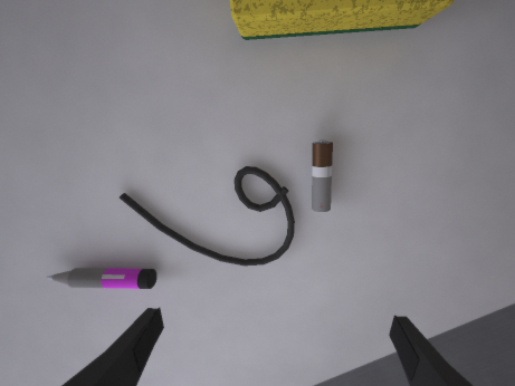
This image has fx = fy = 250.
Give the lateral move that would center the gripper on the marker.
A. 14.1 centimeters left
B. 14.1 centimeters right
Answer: A
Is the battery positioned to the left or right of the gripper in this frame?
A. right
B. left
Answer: A
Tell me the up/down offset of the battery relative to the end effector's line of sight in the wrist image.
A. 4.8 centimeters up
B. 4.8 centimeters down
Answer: A
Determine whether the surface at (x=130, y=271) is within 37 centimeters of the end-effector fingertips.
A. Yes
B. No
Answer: A
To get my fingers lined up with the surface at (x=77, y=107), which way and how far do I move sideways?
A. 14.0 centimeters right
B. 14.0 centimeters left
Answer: B
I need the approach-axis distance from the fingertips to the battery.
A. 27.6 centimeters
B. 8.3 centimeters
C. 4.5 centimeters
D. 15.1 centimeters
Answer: B
